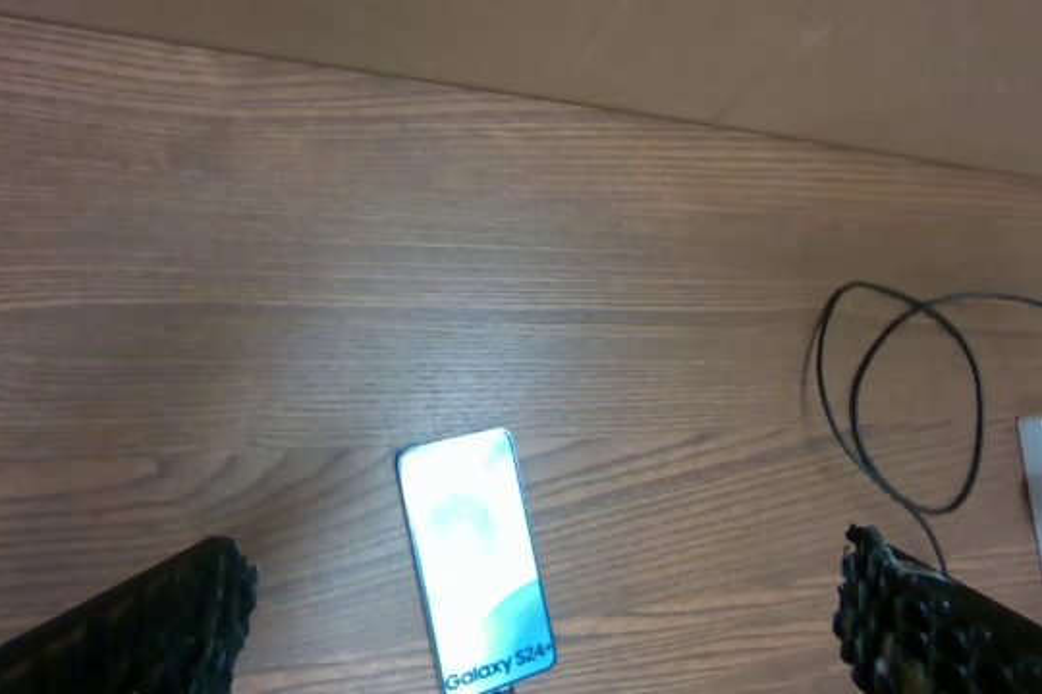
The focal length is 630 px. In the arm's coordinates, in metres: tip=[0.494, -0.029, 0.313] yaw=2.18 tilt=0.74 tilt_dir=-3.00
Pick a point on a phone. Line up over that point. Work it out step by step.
Phone: at (487, 613)
Where the gripper would land: (352, 490)
Error right in the image ≈ 0.086 m
Error up in the image ≈ -0.076 m
Image right, in the arm's axes = (cos(yaw), sin(yaw)) = (cos(2.18), sin(2.18)) = (-0.572, 0.820)
Image up, in the arm's axes = (-sin(yaw), cos(yaw)) = (-0.820, -0.572)
Move = error right * image right + error up * image up = 0.086 * (-0.572, 0.820) + (-0.076) * (-0.820, -0.572) = (0.013, 0.114) m
Goal = tip + move = (0.494, -0.029) + (0.013, 0.114) = (0.507, 0.085) m
Length of the move = sqrt(0.013^2 + 0.114^2) = 0.115 m
Lined up before the move (within 0.02 m)? 0.115 >= 0.02, so no
